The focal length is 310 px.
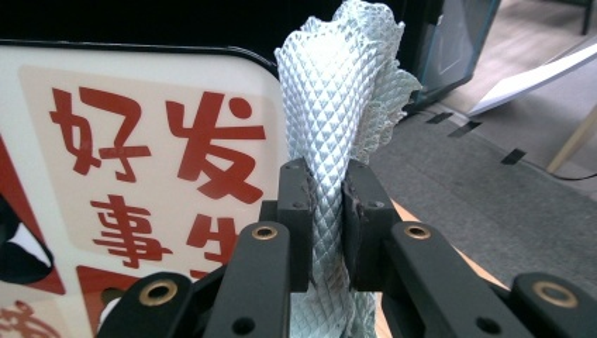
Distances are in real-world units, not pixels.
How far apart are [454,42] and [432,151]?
554mm

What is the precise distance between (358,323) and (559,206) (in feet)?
4.80

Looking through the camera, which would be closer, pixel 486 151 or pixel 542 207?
pixel 542 207

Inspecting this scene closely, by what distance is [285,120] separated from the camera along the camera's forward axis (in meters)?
0.10

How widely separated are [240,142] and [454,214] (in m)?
1.23

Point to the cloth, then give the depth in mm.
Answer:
(341, 99), 91 mm

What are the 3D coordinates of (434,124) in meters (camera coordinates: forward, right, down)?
(1.550, 0.695, -0.225)

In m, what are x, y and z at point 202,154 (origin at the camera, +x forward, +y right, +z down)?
(0.127, -0.039, -0.006)

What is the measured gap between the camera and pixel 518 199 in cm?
120.3

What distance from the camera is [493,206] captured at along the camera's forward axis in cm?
118.4

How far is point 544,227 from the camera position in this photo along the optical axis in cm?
110.8

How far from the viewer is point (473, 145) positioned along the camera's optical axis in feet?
4.68

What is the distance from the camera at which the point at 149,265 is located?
166mm

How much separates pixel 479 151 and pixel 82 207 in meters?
1.57

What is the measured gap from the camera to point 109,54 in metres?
0.12

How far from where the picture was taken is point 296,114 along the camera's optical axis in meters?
0.09

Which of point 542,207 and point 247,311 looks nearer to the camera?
point 247,311

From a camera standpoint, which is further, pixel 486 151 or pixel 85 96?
pixel 486 151
